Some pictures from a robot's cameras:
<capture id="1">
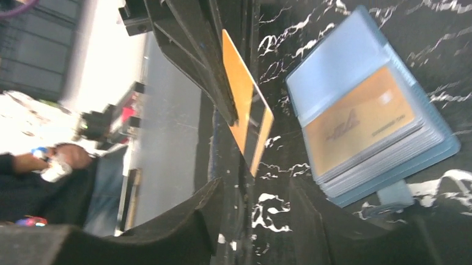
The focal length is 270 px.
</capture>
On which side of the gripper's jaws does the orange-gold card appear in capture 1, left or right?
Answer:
right
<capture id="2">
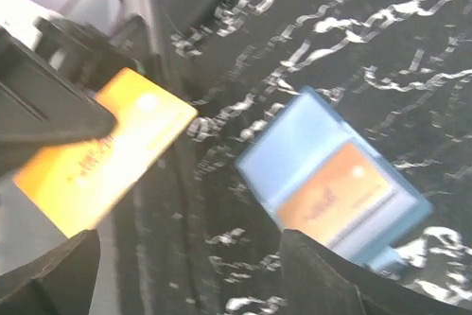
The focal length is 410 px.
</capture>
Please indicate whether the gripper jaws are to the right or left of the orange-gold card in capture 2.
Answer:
right
